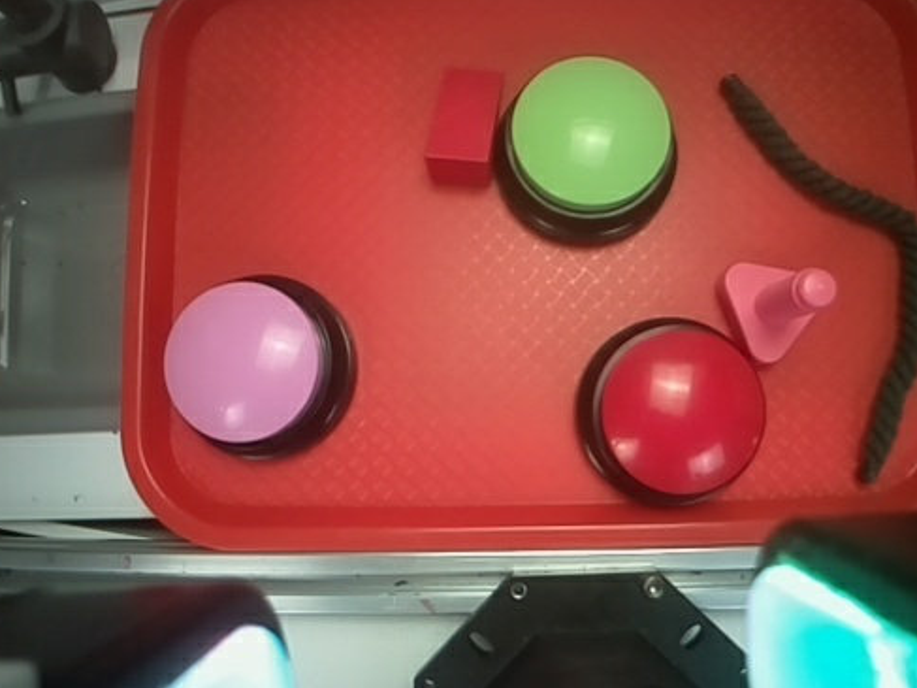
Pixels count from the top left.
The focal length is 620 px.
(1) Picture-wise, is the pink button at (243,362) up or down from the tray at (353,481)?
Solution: up
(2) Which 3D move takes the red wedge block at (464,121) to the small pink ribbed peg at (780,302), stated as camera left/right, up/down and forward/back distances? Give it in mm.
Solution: right 142 mm, down 88 mm and back 18 mm
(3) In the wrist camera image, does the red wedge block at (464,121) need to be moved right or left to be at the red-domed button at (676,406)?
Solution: right
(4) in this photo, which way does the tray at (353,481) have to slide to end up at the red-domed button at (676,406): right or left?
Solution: right
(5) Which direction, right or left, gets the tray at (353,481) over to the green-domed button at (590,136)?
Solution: right
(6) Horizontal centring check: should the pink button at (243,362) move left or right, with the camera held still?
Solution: right
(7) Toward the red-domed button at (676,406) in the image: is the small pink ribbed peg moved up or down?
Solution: down
